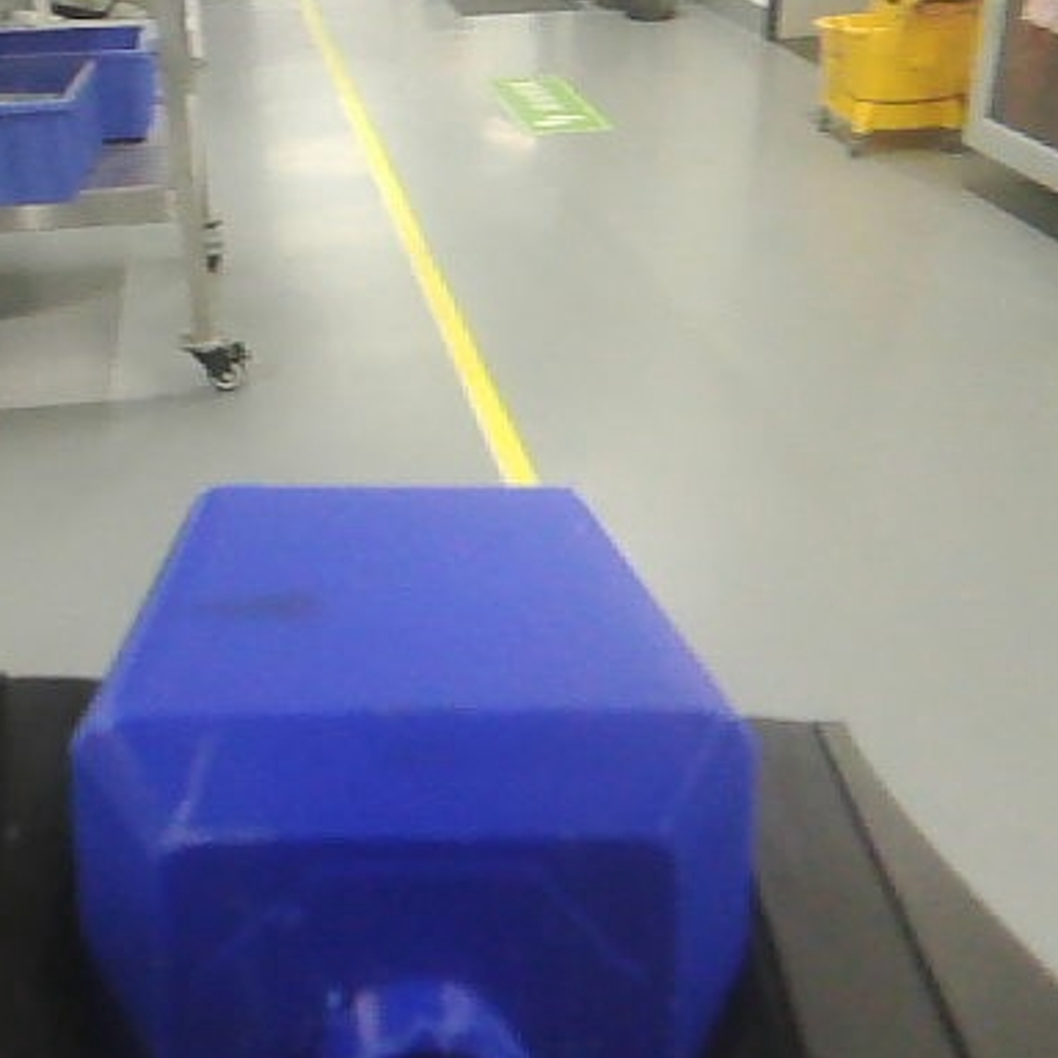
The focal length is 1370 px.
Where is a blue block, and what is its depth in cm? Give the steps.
Position in the image: (414, 781)
Endpoints: (77, 853), (749, 859)
Size in pixels = √((749 − 77)² + (859 − 853)²) = 672 px
Actual size ≈ 4.2 cm
Distance = focal length × actual size ÷ size in pixels = 1370 × 4.2 ÷ 672 = 8.6 cm
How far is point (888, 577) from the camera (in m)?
1.91
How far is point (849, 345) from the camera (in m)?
2.61
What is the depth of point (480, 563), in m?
0.12
